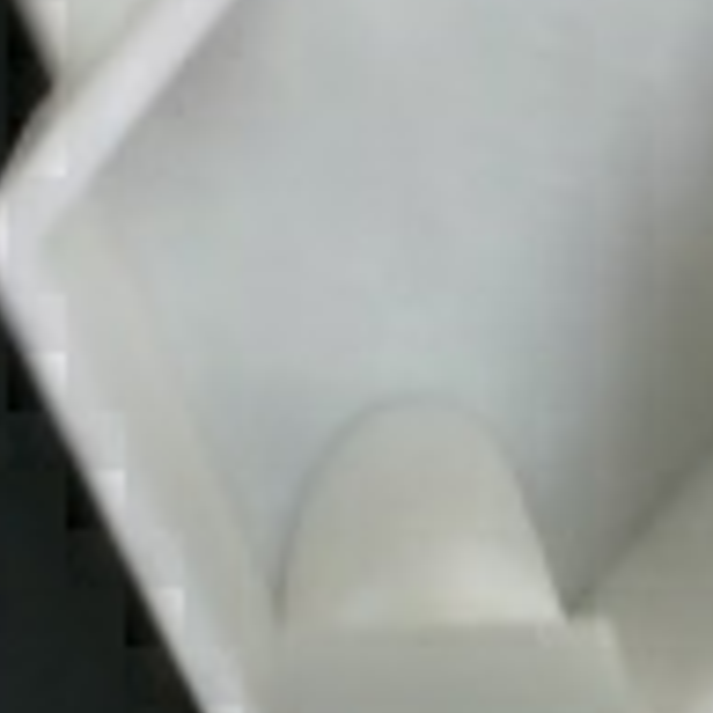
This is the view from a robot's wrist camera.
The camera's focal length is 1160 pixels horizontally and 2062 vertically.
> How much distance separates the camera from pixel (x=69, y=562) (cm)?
14.5 cm
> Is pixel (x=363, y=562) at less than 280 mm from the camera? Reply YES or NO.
YES
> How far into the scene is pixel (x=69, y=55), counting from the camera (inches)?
4.7 in
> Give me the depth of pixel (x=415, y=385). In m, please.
0.146 m
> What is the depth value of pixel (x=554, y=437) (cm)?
14.9 cm
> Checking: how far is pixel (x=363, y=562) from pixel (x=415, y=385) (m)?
0.022 m
